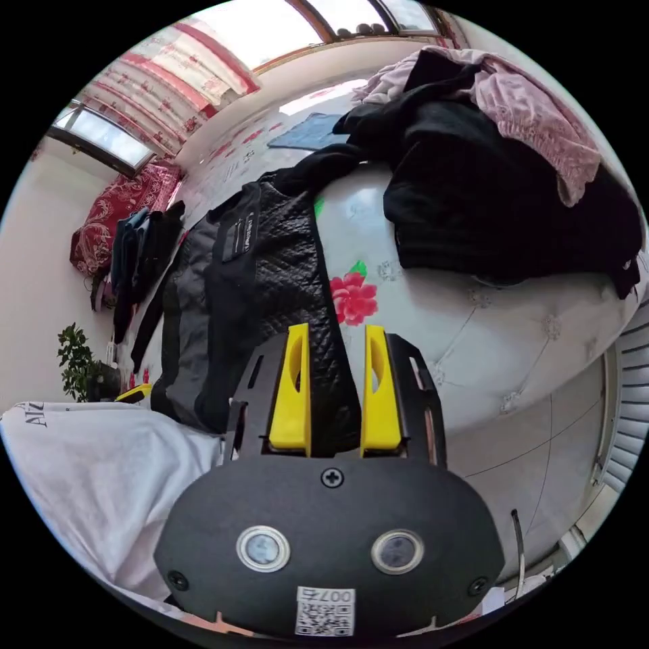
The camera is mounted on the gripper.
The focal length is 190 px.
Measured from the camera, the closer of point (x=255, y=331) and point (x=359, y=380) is point (x=359, y=380).
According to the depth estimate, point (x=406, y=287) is 23.0cm from the camera.
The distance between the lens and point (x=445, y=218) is 17.2cm.
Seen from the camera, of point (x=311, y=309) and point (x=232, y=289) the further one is point (x=232, y=289).
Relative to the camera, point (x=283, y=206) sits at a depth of 33.6cm.
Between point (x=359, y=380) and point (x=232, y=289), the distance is 29.3cm.
